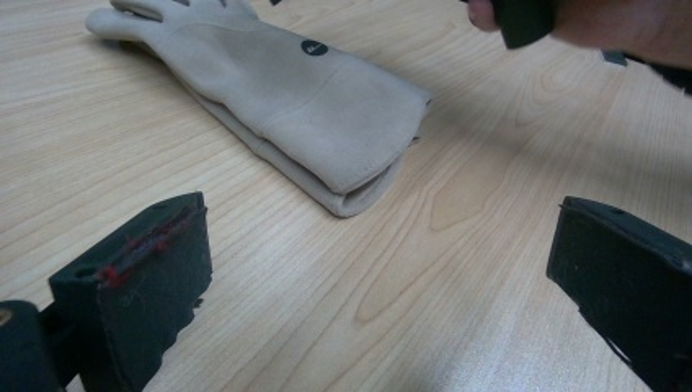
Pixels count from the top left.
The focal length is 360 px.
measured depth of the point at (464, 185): 7.5 inches
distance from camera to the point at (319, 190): 6.6 inches
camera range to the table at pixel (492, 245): 6.4 inches
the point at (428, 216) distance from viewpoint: 6.7 inches
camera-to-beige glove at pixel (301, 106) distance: 7.2 inches
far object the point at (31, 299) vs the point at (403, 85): the point at (403, 85)
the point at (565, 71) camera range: 12.9 inches
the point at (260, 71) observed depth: 7.8 inches
